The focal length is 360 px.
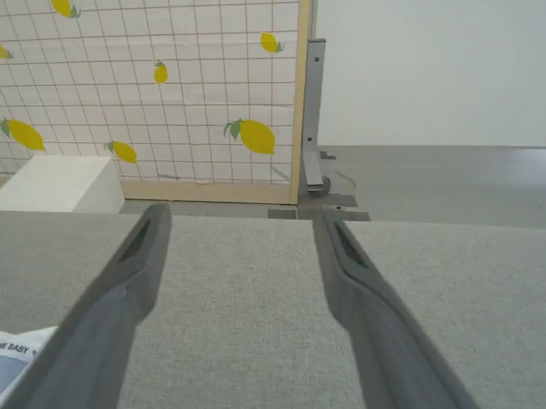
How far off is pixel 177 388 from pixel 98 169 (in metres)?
0.735

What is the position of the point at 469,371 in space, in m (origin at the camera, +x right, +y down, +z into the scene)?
(0.127, 0.108, 0.254)

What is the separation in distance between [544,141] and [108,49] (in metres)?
1.139

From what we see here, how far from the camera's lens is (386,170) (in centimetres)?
108.9

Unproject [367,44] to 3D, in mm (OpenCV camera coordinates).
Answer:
(228, -389, 878)

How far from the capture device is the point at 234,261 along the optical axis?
12.82 inches

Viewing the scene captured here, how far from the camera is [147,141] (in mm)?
853

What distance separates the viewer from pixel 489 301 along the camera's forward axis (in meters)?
0.304

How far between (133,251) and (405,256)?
0.299 m

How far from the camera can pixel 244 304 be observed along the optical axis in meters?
0.287

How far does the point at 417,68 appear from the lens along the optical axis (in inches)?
36.06

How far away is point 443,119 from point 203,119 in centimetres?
64.2

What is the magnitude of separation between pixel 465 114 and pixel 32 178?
112.1cm

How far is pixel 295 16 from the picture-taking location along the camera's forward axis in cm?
66.9

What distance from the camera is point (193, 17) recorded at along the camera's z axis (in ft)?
2.196

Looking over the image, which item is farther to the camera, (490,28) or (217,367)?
(490,28)

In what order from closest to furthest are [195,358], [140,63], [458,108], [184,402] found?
[184,402] < [195,358] < [140,63] < [458,108]

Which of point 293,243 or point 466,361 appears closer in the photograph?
point 466,361

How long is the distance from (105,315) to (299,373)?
203 millimetres

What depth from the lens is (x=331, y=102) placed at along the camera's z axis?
977 millimetres

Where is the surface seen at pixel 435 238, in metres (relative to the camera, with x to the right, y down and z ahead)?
(0.154, 0.031, 0.367)

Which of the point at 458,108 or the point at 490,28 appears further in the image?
the point at 458,108

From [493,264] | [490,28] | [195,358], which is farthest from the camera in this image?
[490,28]
